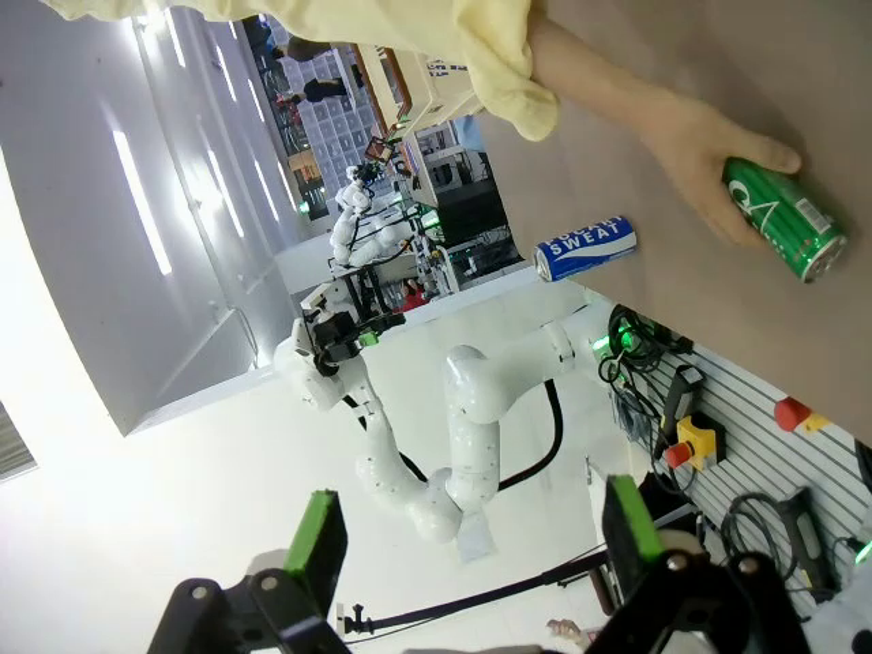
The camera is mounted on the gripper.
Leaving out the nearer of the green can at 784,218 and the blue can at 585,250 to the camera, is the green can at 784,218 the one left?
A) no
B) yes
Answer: A
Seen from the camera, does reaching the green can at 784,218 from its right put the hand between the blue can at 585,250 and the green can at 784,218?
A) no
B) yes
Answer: A
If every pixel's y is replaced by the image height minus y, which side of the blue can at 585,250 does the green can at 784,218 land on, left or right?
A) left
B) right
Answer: B
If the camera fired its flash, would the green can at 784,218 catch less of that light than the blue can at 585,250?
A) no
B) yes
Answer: A
